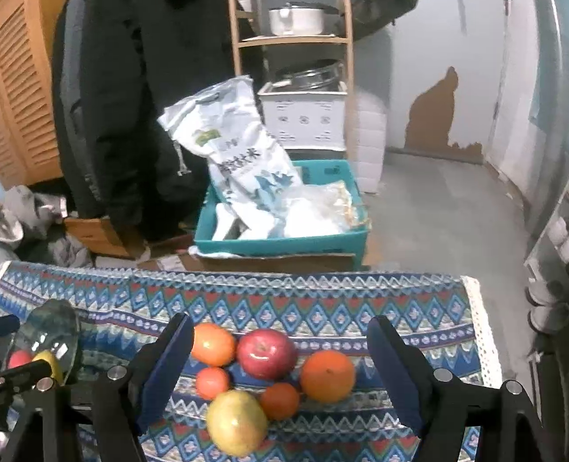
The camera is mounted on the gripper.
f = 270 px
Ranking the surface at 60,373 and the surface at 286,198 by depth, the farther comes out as the surface at 286,198.
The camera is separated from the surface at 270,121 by 26.4 in.
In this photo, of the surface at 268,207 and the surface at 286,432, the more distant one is the surface at 268,207.
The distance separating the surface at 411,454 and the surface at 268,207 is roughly 20.1 in.
